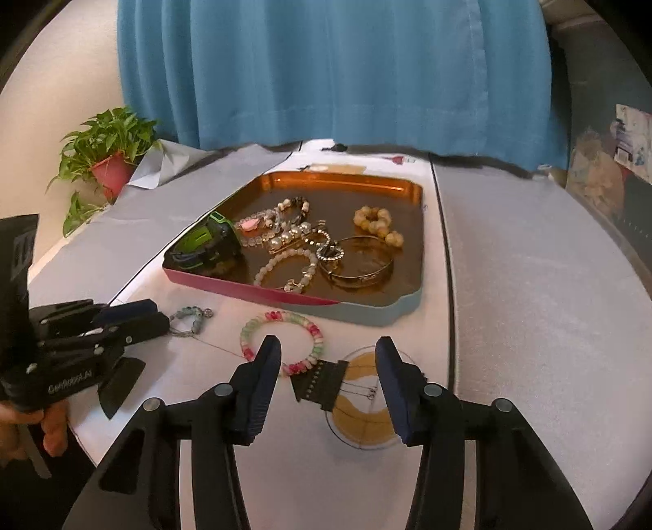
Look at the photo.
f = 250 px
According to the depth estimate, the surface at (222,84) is 0.491 m from the camera.
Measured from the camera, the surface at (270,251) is 0.234 m away.
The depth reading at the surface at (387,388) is 0.090 m.
